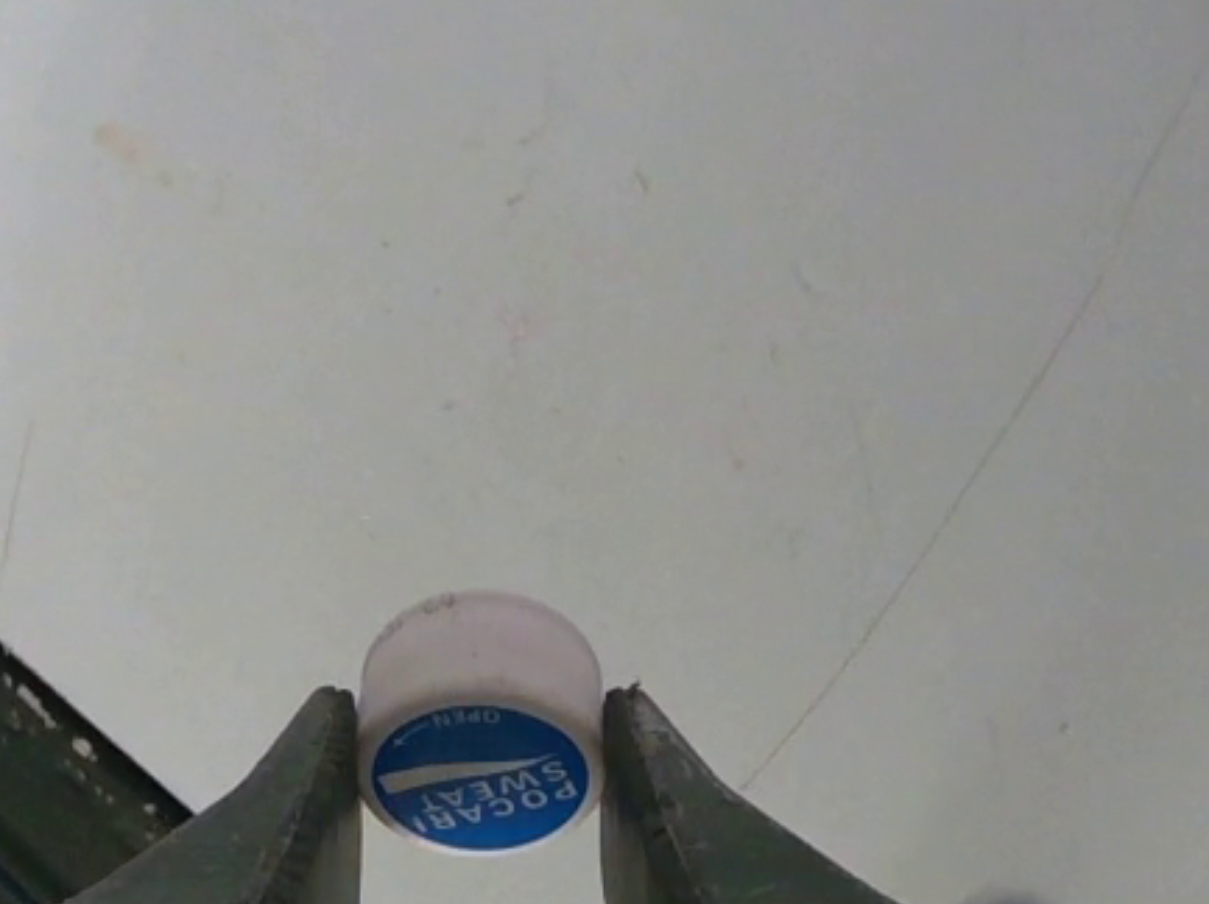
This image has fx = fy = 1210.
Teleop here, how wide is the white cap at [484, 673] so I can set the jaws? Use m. 0.025 m.
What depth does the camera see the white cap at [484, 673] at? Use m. 0.126 m.
